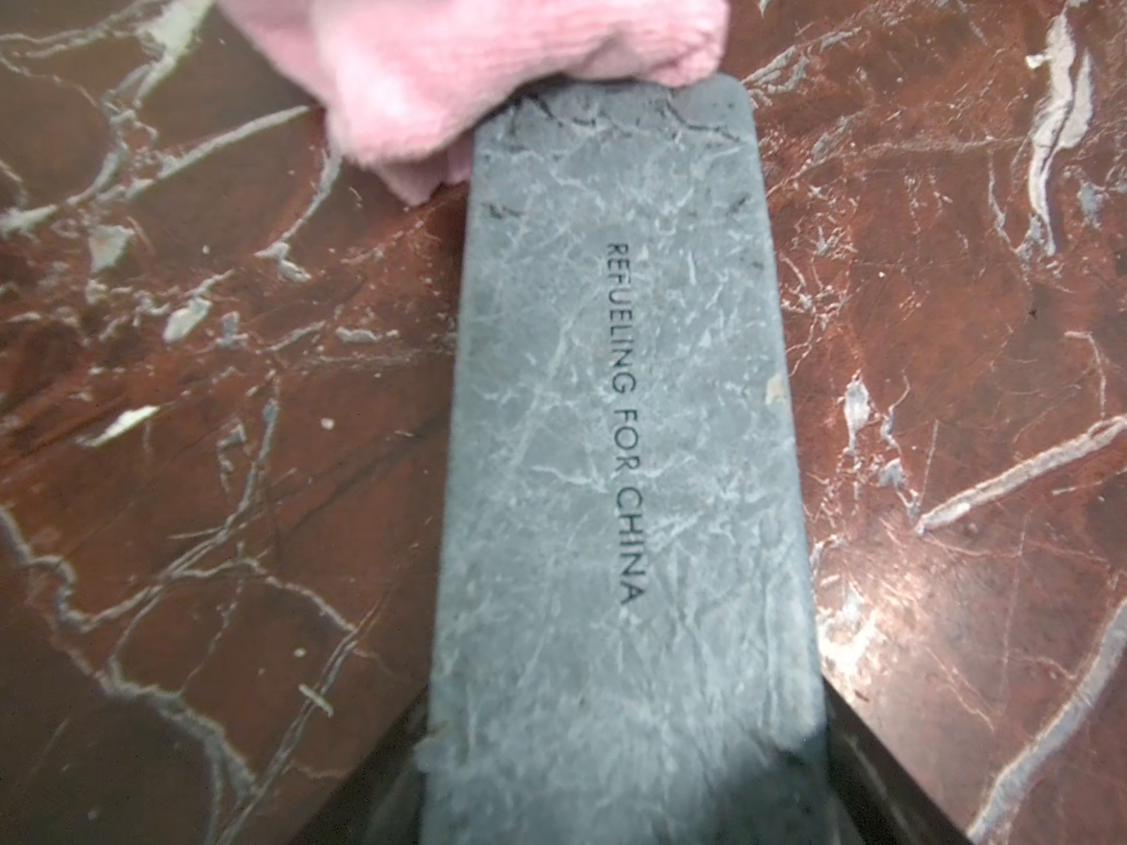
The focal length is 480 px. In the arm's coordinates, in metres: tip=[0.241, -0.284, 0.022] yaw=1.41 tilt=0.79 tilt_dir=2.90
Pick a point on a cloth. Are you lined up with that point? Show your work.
Cloth: pixel (463, 66)
Going straight down, the gripper lands at: (627, 687)
Gap right in the picture ≈ -0.037 m
Gap up in the picture ≈ 0.117 m
Picture right, in the arm's axes = (cos(yaw), sin(yaw)) = (cos(1.41), sin(1.41)) = (0.160, 0.987)
Picture up, in the arm's axes = (-sin(yaw), cos(yaw)) = (-0.987, 0.160)
Move = gap right × picture right + gap up × picture up = -0.037 × (0.160, 0.987) + 0.117 × (-0.987, 0.160) = (-0.121, -0.018) m
Goal = tip + move = (0.241, -0.284) + (-0.121, -0.018) = (0.120, -0.302) m
Distance to move = √((-0.121)² + (-0.018)²) = 0.122 m
Lined up (within 0.02 m)? 0.122 ≥ 0.02, so no
